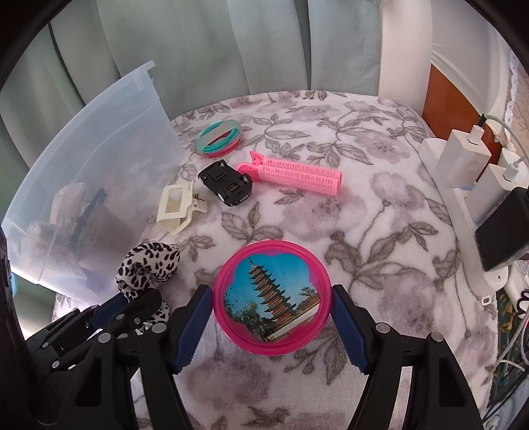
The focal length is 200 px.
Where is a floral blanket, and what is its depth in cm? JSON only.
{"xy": [383, 239], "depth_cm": 15.1}
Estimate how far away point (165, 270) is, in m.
0.153
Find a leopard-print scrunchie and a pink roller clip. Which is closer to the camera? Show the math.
Leopard-print scrunchie: pixel (151, 262), depth ≈ 13.9 cm
Pink roller clip: pixel (300, 175), depth ≈ 17.9 cm
Comparison: 13.9 < 17.9
Answer: leopard-print scrunchie
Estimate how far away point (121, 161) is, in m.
0.172
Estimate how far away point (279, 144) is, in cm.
24.4
